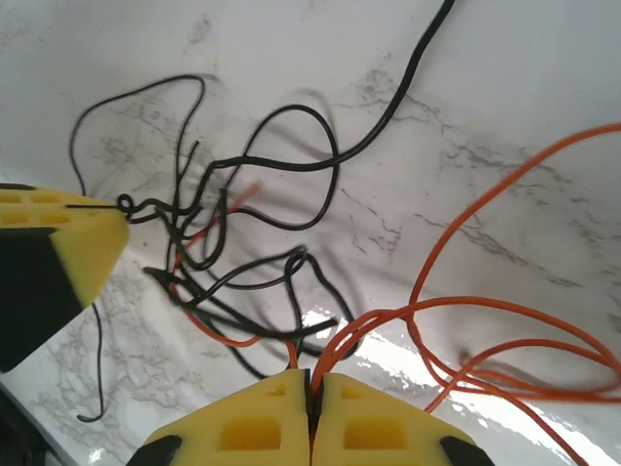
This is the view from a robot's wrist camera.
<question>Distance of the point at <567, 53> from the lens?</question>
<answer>approx. 10.1 cm</answer>
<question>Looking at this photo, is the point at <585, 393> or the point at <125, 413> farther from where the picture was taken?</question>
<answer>the point at <125, 413></answer>
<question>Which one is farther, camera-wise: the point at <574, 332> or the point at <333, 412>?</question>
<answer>the point at <574, 332></answer>
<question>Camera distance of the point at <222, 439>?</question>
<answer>approx. 6.8 cm</answer>
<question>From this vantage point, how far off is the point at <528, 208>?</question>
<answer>approx. 10.9 cm</answer>
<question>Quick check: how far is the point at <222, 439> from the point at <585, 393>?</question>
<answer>approx. 9.6 cm</answer>
